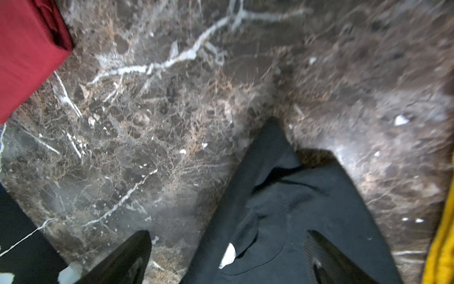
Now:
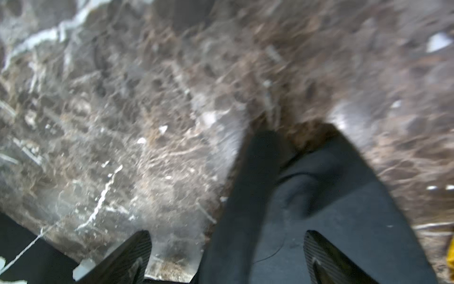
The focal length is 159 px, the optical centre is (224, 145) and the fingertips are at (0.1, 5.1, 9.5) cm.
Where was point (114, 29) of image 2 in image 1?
[190, 74]
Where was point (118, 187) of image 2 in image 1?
[146, 188]
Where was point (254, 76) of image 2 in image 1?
[282, 120]
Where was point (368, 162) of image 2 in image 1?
[359, 192]
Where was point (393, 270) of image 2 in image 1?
out of view
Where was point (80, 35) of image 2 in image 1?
[163, 73]
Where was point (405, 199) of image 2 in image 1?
[386, 227]
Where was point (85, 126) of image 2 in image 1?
[138, 133]
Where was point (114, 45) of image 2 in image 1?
[186, 83]
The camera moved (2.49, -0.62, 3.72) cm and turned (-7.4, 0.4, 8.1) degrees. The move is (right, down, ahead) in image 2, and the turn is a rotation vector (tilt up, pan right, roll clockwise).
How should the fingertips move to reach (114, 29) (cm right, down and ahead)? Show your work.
In image 1: (190, 74)
Lens distortion: small
Without the rotation = (190, 74) rotated by (7.4, -0.4, -8.1) degrees = (175, 54)
Disparity in x = 175 - 114 = 61 px
Pixels from centre = 175 - 224 = -49 px
Depth = (focal length * move right - pixels from centre * move ahead) / disparity = (159 * 2.49 - (-49) * 3.72) / 61 = (395.91 - (-182.28)) / 61 = 578.19 / 61 = 9.5 cm
Right of the camera ~ -6.6 cm
Down from the camera ~ -6.4 cm
Offset = (right, down, depth) - fingertips = (-6.6, -6.4, 9.5) - (0.1, 5.1, 9.5) = (-6.7, -11.5, 0.0) cm
Between the fingers? no
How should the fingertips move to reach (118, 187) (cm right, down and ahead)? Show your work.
In image 1: (146, 188)
Lens distortion: small
Without the rotation = (146, 188) rotated by (7.4, -0.4, -8.1) degrees = (152, 177)
Disparity in x = 152 - 118 = 34 px
Pixels from centre = 152 - 224 = -72 px
Depth = (focal length * move right - pixels from centre * move ahead) / disparity = (159 * 2.49 - (-72) * 3.72) / 34 = (395.91 - (-267.84)) / 34 = 663.75 / 34 = 19.5 cm
Right of the camera ~ -13.0 cm
Down from the camera ~ 4.9 cm
Offset = (right, down, depth) - fingertips = (-13.0, 4.9, 19.5) - (0.1, 5.1, 9.5) = (-13.1, -0.2, 10.0) cm
Between the fingers? no
